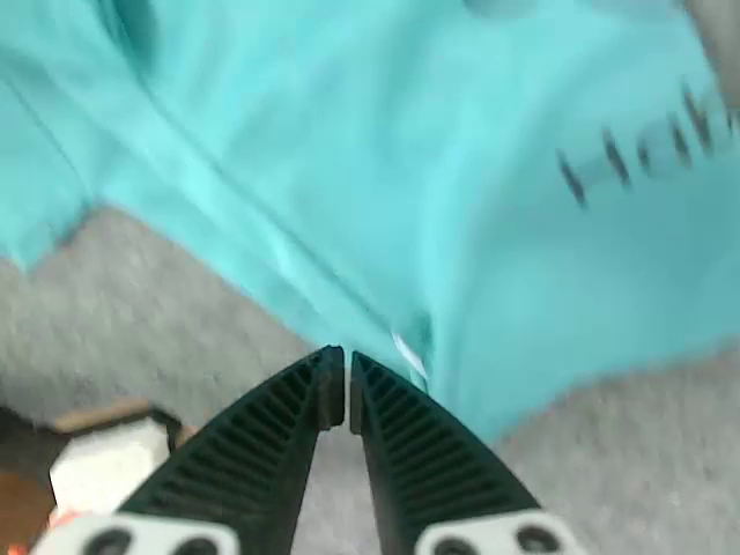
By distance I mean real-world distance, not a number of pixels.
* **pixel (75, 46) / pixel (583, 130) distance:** 16.5 centimeters.
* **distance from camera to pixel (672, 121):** 16.5 centimeters.
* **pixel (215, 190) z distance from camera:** 18.7 centimeters.
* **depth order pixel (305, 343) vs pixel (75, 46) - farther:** Pixel (305, 343).
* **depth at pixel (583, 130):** 16.9 centimeters.
